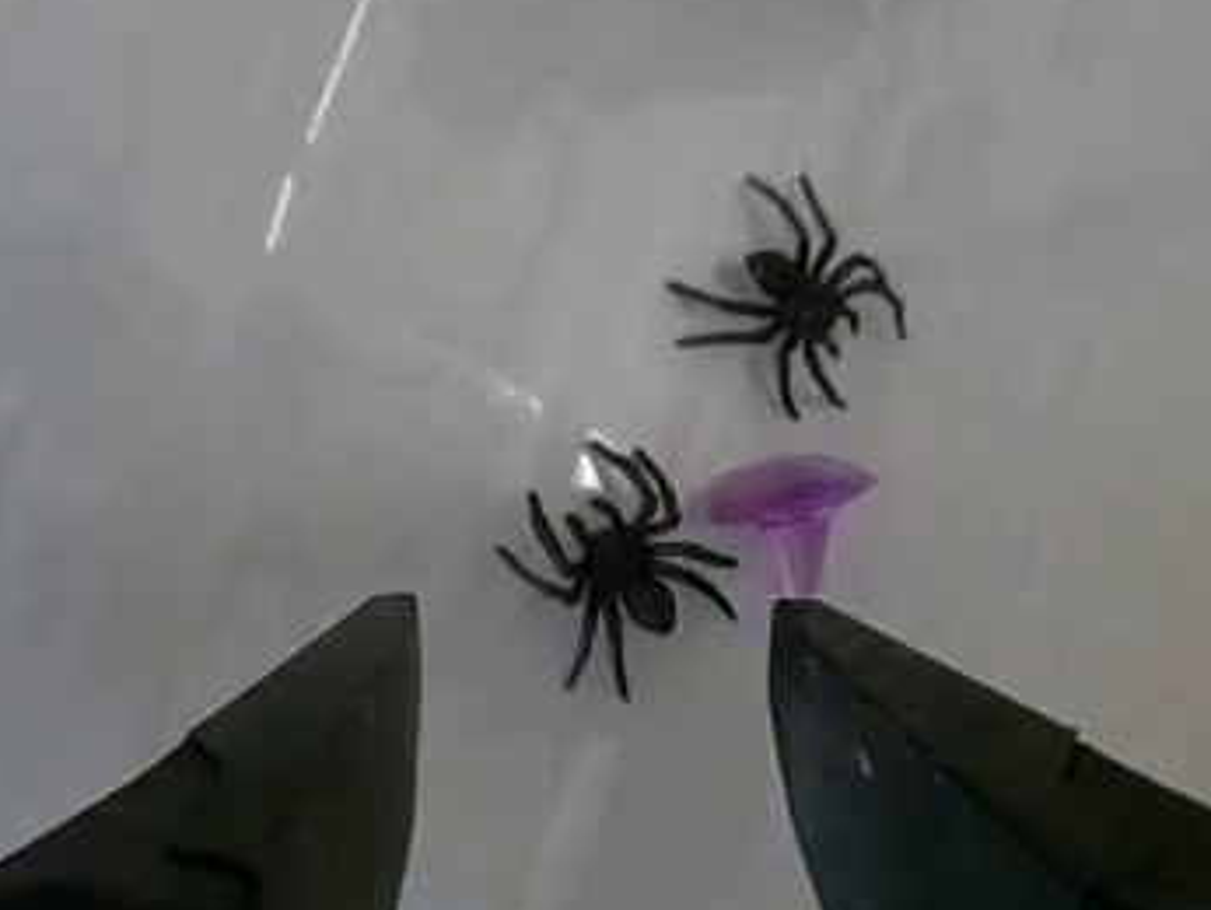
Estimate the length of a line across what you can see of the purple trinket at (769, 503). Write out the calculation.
Physical span ≈ 1.8 cm
Opposite edges: (720, 478), (829, 534)
Span in the image = √((829 − 720)² + (534 − 478)²) = 123 px
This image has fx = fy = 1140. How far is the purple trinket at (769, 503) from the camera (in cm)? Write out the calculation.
Depth = focal length × physical span / span in the image = 1140 × 1.8 / 123 = 16.7 cm
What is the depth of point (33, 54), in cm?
13.9
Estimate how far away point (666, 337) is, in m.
0.156
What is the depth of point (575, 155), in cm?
15.3
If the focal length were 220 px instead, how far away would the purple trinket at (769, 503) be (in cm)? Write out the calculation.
Depth = focal length × physical span / span in the image = 220 × 1.8 / 123 = 3.2 cm
